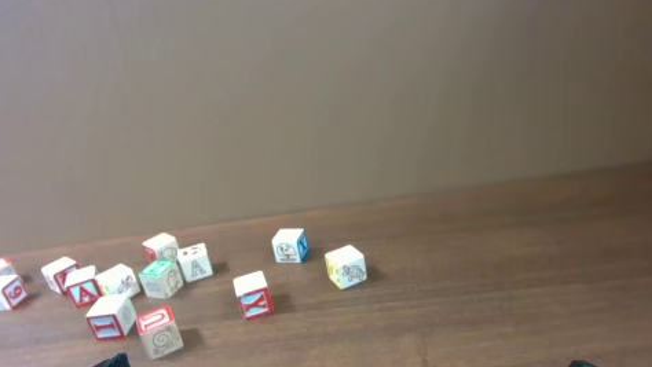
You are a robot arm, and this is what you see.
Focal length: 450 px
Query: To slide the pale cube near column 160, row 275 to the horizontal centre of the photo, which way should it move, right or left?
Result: right
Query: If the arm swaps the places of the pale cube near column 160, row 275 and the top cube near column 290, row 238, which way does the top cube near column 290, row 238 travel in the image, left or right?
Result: left
